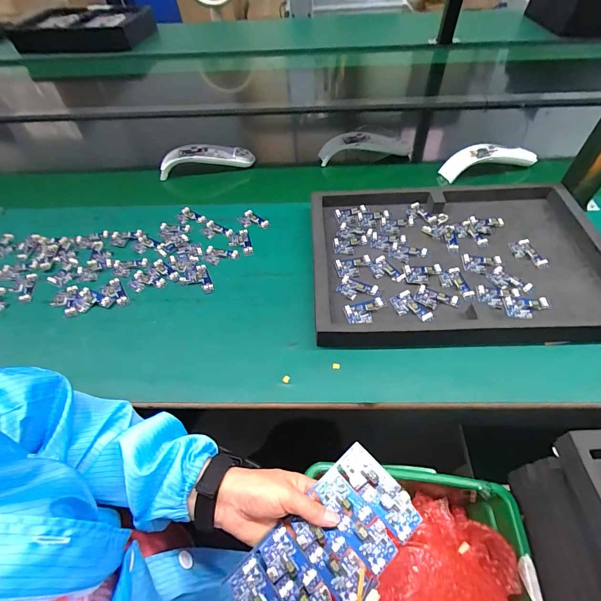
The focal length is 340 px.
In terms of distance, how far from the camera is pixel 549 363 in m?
0.431

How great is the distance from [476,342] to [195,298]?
398 mm

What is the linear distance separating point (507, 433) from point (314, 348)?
404mm

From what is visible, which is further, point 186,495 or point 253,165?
point 253,165

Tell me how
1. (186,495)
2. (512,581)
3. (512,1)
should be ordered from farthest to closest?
(512,1) → (512,581) → (186,495)

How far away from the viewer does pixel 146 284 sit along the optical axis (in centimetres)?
53.6

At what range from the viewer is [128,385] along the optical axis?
443mm

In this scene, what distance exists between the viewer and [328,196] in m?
0.592

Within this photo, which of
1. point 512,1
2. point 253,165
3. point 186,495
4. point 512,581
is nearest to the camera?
point 186,495

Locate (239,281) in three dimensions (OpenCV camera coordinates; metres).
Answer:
(-0.096, -0.030, 0.537)

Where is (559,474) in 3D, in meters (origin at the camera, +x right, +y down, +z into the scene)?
(0.330, 0.222, 0.436)

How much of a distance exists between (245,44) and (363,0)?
74.5 cm

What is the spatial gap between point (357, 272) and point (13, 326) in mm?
518

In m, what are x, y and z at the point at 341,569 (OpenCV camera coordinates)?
(0.039, 0.256, 0.326)

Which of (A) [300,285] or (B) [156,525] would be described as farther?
(A) [300,285]

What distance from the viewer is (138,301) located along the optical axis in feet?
1.723

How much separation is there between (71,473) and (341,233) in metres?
0.456

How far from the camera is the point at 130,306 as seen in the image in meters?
0.517

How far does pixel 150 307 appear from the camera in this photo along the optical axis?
1.691 feet

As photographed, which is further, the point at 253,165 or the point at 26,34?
the point at 26,34

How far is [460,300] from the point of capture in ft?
1.548

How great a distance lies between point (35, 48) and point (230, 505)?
1.746 metres

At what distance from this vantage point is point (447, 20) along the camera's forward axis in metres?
1.167
